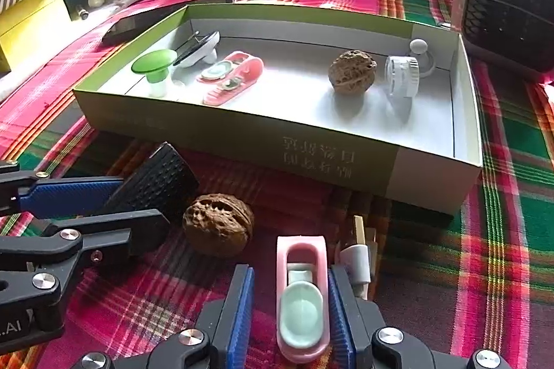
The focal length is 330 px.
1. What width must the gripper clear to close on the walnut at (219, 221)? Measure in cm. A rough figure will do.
3
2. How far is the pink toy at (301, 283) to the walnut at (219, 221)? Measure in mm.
40
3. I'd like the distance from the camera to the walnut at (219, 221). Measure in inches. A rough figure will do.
5
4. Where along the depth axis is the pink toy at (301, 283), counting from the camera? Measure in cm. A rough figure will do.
10
